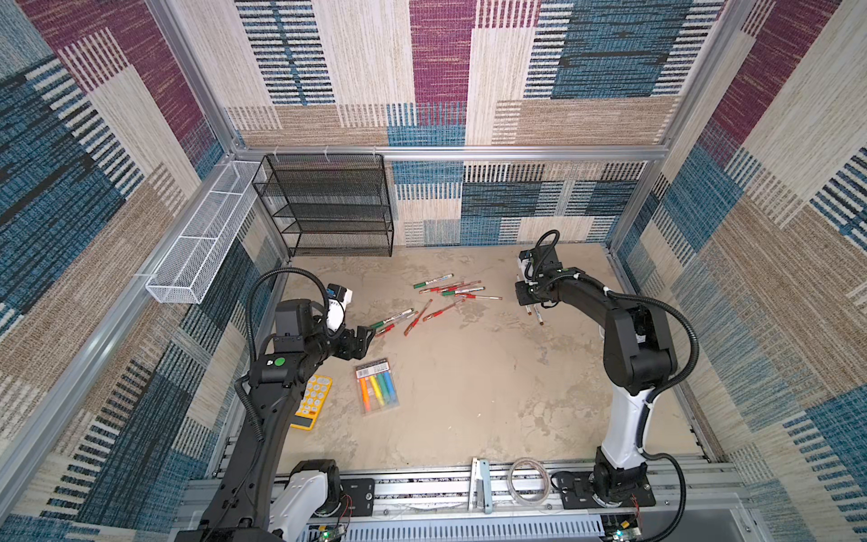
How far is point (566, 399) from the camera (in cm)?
88.4
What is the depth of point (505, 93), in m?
0.850
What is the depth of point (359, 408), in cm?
87.4
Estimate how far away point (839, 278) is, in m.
0.560
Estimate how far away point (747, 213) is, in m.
0.724
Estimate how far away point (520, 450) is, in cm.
81.1
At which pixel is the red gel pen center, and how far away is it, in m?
(452, 305), 1.075 m
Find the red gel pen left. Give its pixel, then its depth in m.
(391, 326), 1.021 m
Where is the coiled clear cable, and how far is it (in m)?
(542, 498), 0.730 m
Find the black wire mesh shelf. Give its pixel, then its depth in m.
(327, 204), 1.116 m
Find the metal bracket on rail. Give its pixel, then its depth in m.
(480, 494), 0.733 m
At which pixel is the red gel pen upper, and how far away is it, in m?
(421, 291), 1.100 m
